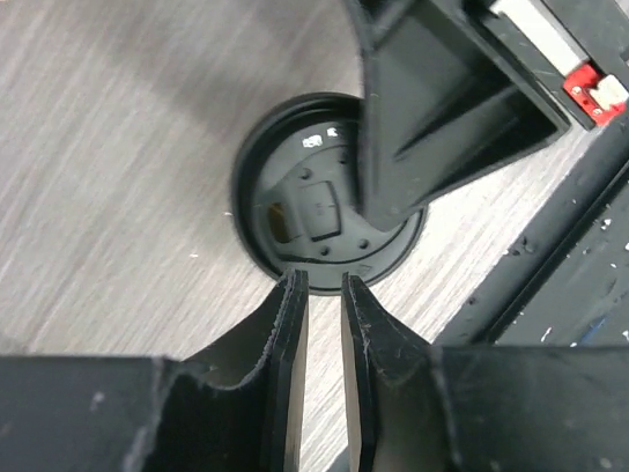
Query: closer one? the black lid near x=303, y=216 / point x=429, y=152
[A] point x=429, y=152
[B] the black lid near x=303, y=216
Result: A
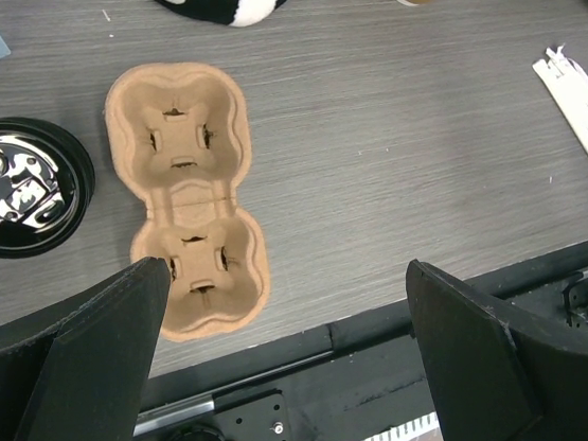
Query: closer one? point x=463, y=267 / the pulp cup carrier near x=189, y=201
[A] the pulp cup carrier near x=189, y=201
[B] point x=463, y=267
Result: A
